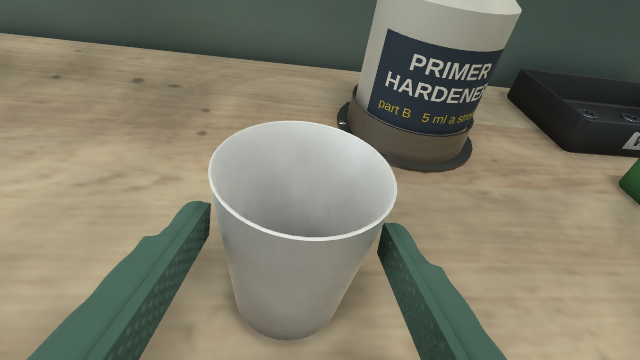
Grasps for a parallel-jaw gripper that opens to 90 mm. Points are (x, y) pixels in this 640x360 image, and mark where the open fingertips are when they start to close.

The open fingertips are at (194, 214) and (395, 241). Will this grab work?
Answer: Yes

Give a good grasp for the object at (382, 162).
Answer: [[197, 206], [395, 235]]

